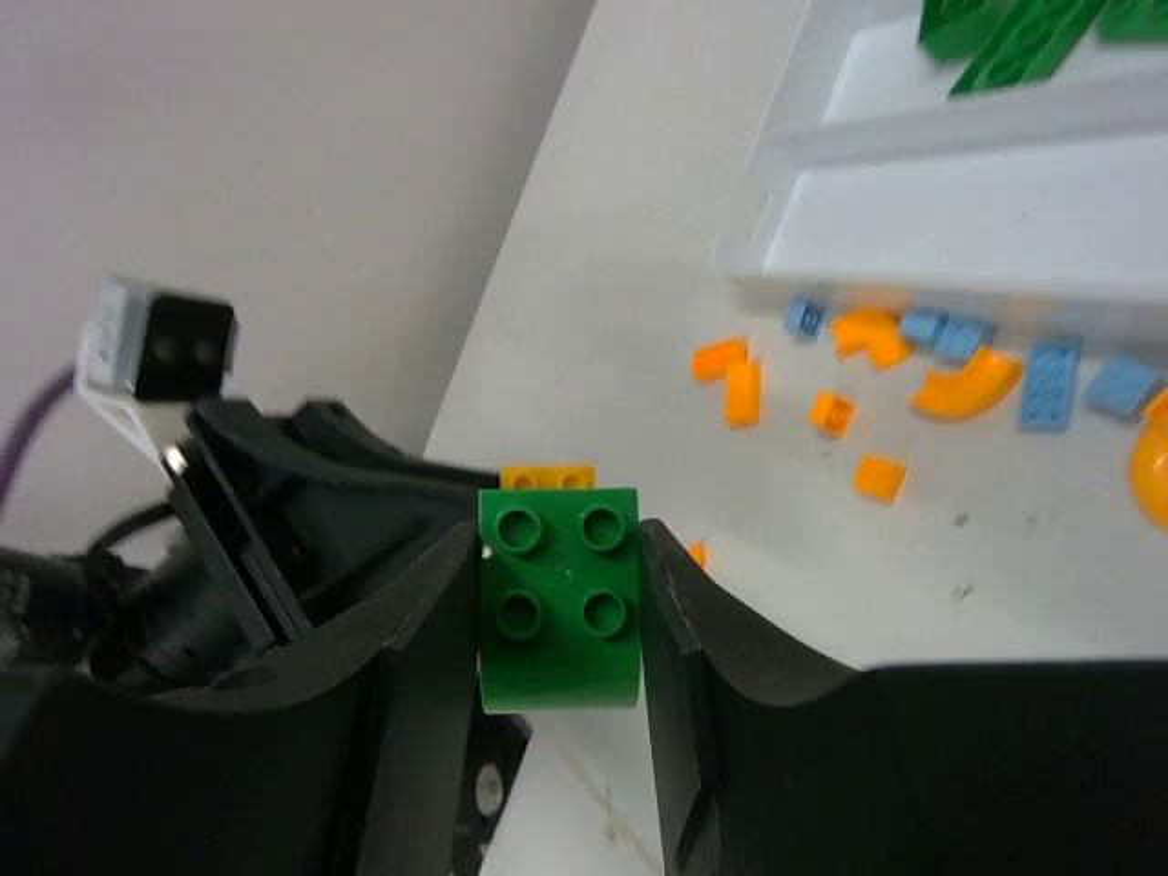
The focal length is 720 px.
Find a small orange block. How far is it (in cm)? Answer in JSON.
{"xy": [712, 364], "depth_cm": 39.1}
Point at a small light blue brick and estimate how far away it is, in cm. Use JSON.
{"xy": [1052, 365], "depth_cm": 25.4}
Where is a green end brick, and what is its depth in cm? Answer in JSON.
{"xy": [561, 548], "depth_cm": 13.6}
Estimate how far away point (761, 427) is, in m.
0.36
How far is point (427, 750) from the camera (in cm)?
9.4
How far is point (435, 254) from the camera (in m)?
0.76
